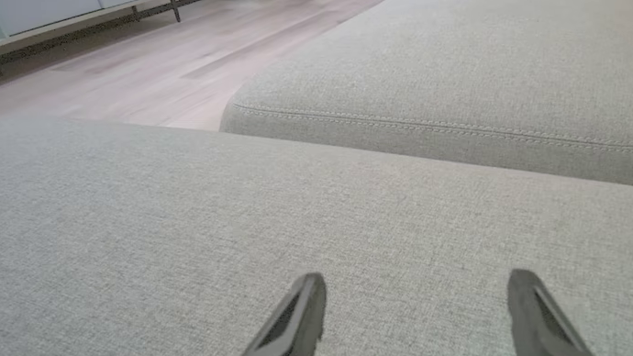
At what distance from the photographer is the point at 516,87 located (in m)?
0.45

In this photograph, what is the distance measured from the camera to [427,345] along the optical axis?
0.510 feet

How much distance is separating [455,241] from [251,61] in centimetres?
190.9

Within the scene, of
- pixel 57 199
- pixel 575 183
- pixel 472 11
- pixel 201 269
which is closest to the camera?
pixel 201 269

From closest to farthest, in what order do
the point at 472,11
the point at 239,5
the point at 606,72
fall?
the point at 606,72, the point at 472,11, the point at 239,5

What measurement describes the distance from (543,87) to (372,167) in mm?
247

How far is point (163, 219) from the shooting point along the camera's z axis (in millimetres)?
268

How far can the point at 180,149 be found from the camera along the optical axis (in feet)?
1.25

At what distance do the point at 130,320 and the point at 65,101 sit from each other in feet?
6.16

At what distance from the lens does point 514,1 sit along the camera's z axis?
0.72 m

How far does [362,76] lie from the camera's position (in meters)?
0.54

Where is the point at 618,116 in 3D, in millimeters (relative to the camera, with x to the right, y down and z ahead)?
(282, -62, 393)

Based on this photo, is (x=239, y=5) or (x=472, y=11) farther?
(x=239, y=5)

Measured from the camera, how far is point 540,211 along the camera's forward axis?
231 millimetres

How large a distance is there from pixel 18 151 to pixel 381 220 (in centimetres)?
32.8

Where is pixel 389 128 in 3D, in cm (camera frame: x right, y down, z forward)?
(7.6, -5.1, 47.9)

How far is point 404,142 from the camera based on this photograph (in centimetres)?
47.0

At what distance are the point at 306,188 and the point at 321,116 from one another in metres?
0.25

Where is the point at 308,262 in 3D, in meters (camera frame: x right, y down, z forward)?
(-0.004, 0.039, 0.212)

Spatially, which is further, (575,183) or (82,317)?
(575,183)

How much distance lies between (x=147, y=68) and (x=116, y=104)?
0.40m

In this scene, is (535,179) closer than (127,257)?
No

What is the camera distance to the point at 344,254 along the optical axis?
0.699 feet
